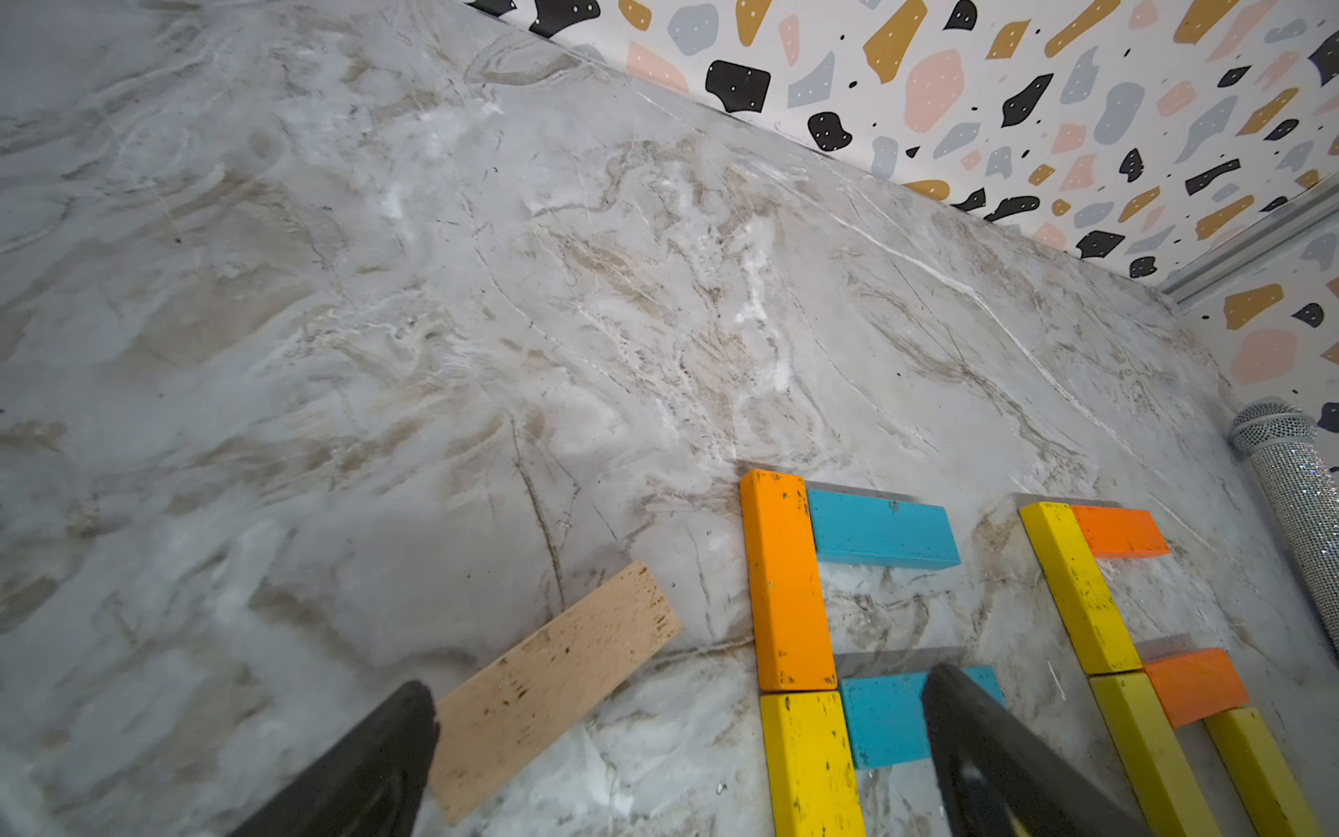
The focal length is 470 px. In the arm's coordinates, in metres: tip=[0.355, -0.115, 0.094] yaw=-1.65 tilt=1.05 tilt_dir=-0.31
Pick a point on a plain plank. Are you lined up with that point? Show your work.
Plain plank: at (557, 681)
Where the gripper would land if lowered straight down: (582, 715)
Gap right in the picture ≈ -0.010 m
Gap up in the picture ≈ 0.009 m
Picture right, in the arm's axes = (cos(yaw), sin(yaw)) = (cos(-1.65), sin(-1.65)) = (-0.079, -0.997)
Picture up, in the arm's axes = (-sin(yaw), cos(yaw)) = (0.997, -0.079)
Move = gap right × picture right + gap up × picture up = -0.010 × (-0.079, -0.997) + 0.009 × (0.997, -0.079) = (0.010, 0.009) m
Target = tip + move = (0.355, -0.115) + (0.010, 0.009) = (0.365, -0.106) m
Length of the move = √(0.010² + 0.009²) = 0.013 m
Lined up (within 0.02 m)? 0.013 < 0.02, so yes
